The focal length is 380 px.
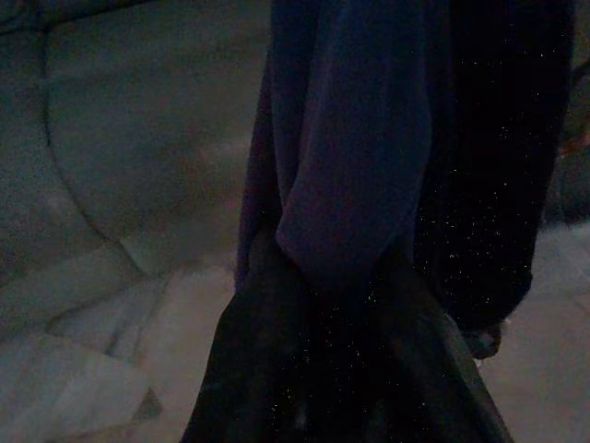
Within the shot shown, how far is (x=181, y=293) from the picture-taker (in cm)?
82.3

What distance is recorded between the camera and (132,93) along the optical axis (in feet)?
1.764

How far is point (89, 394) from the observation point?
711 mm

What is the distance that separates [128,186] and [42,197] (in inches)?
3.98

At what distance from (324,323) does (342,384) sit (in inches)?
0.45

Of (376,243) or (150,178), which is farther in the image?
(150,178)

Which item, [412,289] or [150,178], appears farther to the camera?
[150,178]

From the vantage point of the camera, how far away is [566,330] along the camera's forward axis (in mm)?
805

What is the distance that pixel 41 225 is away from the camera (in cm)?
48.4

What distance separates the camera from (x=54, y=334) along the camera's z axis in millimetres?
781

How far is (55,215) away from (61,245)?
0.052m

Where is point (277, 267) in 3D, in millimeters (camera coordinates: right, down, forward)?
(-4, 8, 64)

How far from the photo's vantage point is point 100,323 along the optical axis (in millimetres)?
790

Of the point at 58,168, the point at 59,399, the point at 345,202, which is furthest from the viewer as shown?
the point at 59,399

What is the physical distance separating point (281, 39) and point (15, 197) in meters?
0.521

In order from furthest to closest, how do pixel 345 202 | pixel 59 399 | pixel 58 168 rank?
pixel 59 399 → pixel 58 168 → pixel 345 202

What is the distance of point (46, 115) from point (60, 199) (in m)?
0.123

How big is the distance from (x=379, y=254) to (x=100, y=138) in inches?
20.64

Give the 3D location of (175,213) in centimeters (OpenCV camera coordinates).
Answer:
(-19.3, -1.2, 58.6)

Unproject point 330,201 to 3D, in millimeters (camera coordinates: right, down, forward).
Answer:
(5, -3, 60)

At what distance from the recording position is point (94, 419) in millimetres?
686

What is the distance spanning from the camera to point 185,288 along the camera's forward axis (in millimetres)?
830

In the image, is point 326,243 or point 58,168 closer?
point 326,243
